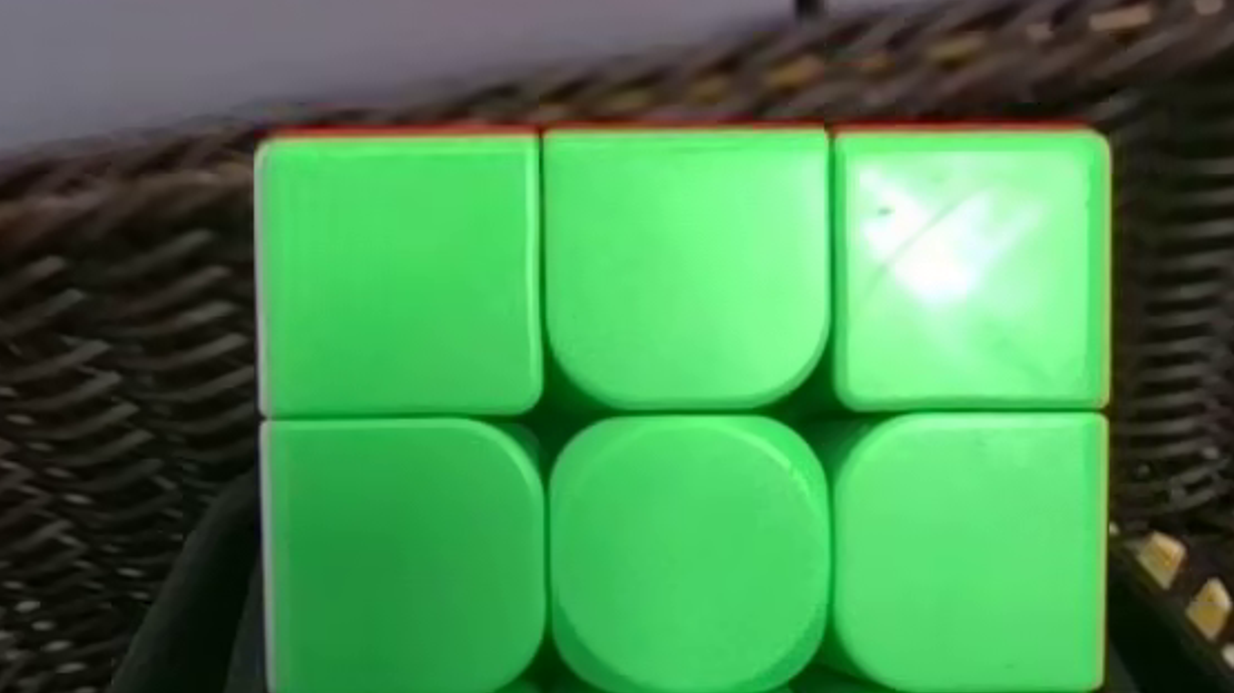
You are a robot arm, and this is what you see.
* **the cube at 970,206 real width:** 1.7 cm
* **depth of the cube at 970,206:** 8.9 cm
